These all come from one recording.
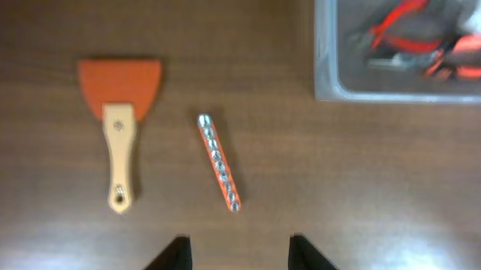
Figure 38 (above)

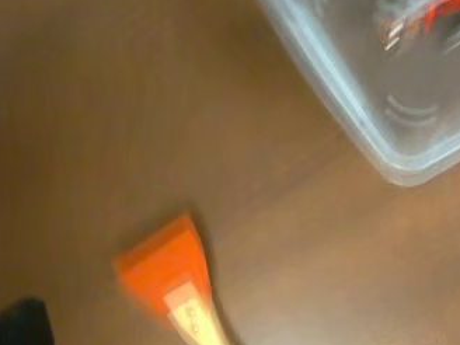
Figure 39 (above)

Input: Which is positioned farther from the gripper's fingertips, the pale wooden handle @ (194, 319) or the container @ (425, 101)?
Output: the pale wooden handle
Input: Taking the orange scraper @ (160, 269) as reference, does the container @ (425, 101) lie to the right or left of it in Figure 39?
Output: right
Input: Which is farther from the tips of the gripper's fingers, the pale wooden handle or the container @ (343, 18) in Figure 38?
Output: the container
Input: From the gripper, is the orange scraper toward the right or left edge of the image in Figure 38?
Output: left
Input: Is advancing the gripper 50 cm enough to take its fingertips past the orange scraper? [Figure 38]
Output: yes
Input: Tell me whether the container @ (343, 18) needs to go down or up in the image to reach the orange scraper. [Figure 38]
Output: down
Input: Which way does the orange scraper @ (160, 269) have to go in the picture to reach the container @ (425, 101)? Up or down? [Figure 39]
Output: up
